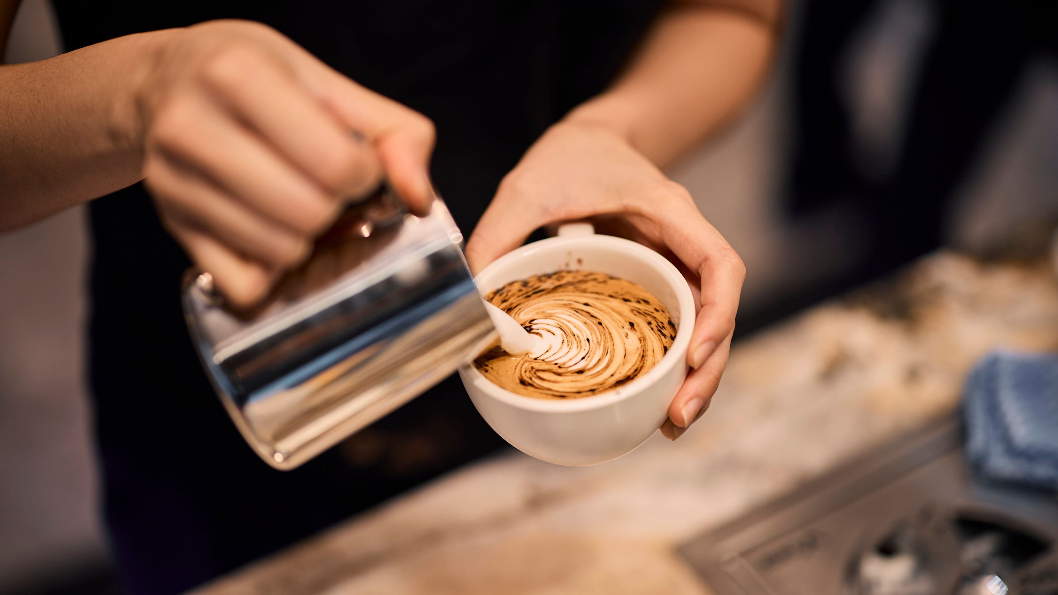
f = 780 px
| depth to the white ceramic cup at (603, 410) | 31.7 cm |
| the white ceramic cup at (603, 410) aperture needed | 10.1 cm |
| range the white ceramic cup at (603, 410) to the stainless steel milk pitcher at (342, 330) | 11.3 cm |
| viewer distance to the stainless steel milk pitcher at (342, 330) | 26.5 cm |
